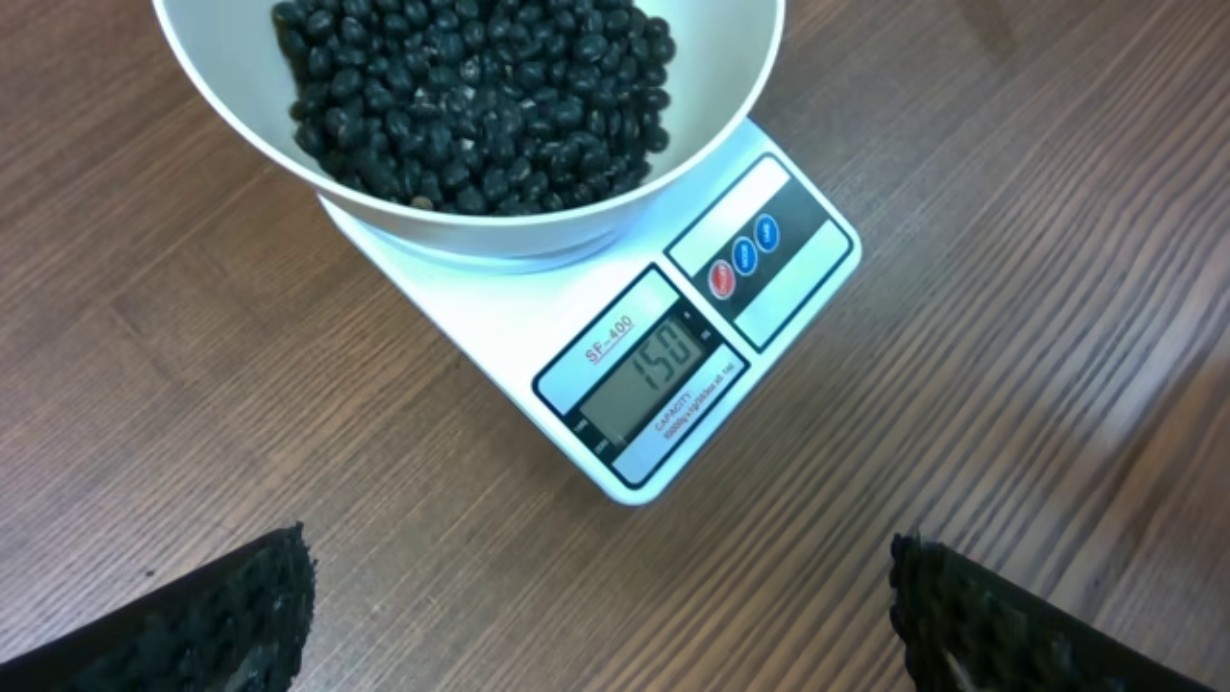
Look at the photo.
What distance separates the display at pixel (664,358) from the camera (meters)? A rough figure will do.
about 0.24 m
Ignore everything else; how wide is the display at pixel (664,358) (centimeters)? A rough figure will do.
about 2 cm
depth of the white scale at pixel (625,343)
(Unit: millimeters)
about 234 mm
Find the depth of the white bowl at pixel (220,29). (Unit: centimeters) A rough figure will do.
about 17 cm
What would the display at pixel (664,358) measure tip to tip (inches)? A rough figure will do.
about 2 in
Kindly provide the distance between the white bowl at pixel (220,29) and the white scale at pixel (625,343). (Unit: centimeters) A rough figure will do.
about 16 cm
